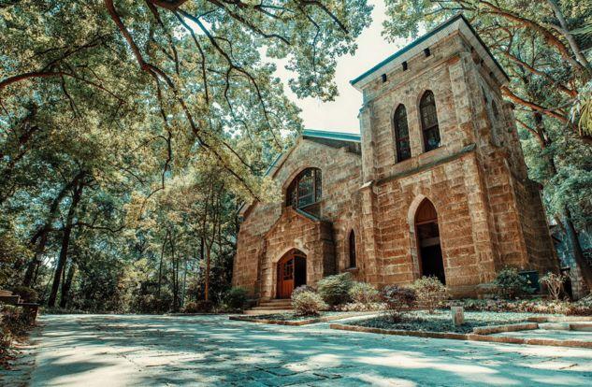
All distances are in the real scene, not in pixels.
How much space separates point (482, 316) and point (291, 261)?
10.4 meters

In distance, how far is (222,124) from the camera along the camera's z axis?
1203cm

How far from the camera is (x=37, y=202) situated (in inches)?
875

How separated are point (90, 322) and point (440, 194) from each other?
12.1 metres

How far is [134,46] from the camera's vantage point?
7070mm

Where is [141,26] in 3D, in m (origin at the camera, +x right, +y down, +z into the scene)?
(-4.05, -4.38, 8.47)

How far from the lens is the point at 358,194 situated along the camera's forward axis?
47.1 ft

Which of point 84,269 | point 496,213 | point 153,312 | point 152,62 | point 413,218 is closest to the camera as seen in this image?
point 152,62

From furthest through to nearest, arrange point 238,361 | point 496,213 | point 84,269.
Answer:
point 84,269 > point 496,213 > point 238,361

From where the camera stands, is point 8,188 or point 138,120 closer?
point 138,120

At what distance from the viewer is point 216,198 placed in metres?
18.8

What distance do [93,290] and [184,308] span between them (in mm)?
13114

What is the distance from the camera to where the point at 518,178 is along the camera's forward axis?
12.6 m

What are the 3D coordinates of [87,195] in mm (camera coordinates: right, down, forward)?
(-14740, 165, 22828)

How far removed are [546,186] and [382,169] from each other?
8144 millimetres

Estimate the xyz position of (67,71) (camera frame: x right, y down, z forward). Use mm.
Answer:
(-6905, -3693, 9773)

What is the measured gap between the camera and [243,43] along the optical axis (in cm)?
1035

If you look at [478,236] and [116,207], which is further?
[116,207]

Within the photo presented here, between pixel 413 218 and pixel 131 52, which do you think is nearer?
pixel 131 52

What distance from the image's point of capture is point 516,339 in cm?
434

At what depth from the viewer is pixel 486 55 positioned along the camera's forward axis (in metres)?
13.5

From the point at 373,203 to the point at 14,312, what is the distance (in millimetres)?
11273

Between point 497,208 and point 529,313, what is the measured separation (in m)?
3.98
